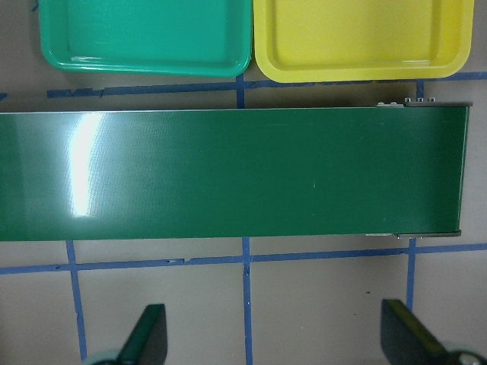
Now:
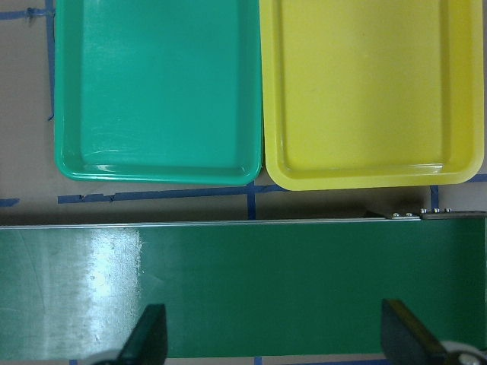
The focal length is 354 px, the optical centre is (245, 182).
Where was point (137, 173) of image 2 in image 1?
[126, 64]
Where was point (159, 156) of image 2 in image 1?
[147, 48]
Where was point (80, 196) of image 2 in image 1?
[69, 90]
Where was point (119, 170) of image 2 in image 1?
[107, 61]
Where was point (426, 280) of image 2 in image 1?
[406, 166]
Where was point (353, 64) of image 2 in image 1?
out of view
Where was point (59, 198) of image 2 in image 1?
[48, 92]
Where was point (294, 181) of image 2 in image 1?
[283, 72]
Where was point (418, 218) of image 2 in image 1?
[402, 106]
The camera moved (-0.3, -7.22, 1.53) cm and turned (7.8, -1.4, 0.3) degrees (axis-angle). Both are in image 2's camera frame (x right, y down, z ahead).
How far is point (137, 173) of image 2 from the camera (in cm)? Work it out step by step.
In image 1: (126, 64)
Lens distortion: small
With the camera's turn undone = (126, 64) rotated by (-7.8, 1.4, -0.3) degrees = (139, 117)
Shift in y = 117 - 173 = -56 px
Pixels from centre = 117 - 182 = -65 px
Depth = (focal length · move down - pixels from centre · move ahead) / shift = (354 · (-7.22) - (-65) · 1.53) / (-56) = (-2555.88 - (-99.45)) / (-56) = -2456.43 / (-56) = 43.9 cm
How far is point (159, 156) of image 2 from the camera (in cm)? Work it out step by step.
In image 1: (147, 48)
Lens distortion: small
With the camera's turn undone = (147, 48) rotated by (-7.8, 1.4, -0.3) degrees = (159, 102)
Shift in y = 102 - 156 = -54 px
Pixels from centre = 102 - 182 = -80 px
Depth = (focal length · move down - pixels from centre · move ahead) / shift = (354 · (-7.22) - (-80) · 1.53) / (-54) = (-2555.88 - (-122.4)) / (-54) = -2433.48 / (-54) = 45.1 cm
